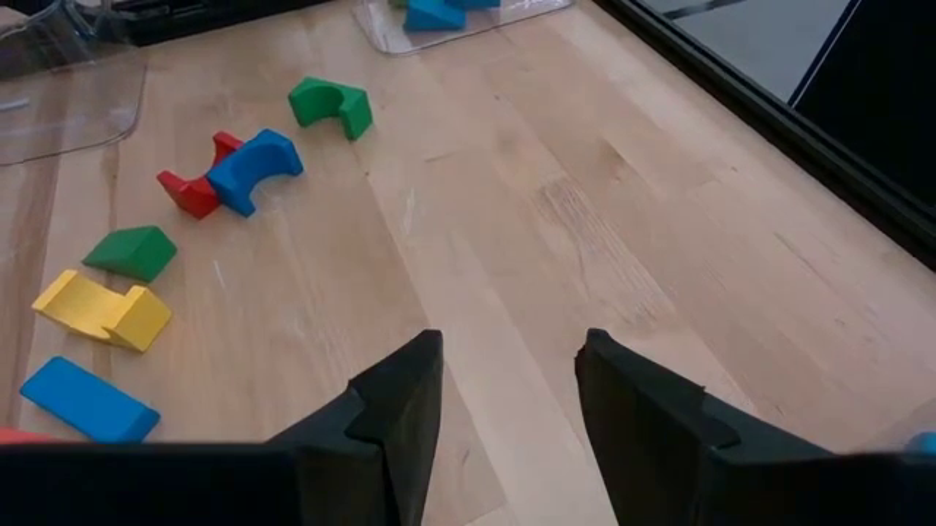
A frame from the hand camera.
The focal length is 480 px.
Operator: Am I closer to the yellow block at (122, 320) or to the blue curved block at (265, 159)?
Robot: the yellow block
